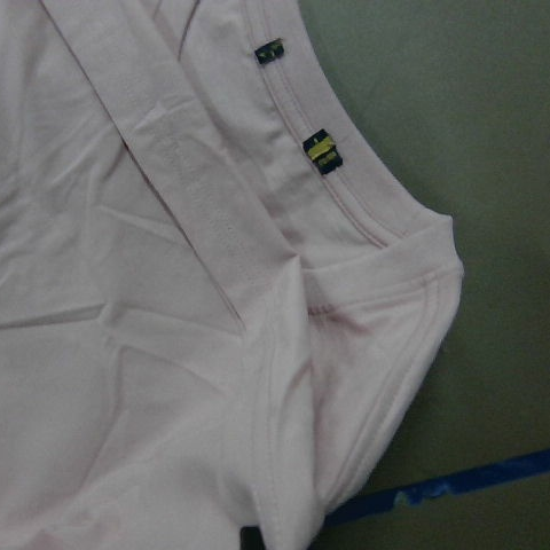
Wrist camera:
Tell me how wide the small label near (321,149) is. -> 0.5 inches
How big is the small label near (321,149) along its longest side? -> 0.7 inches
Estimate the distance from the camera to the small label near (321,149). -> 9.3 inches
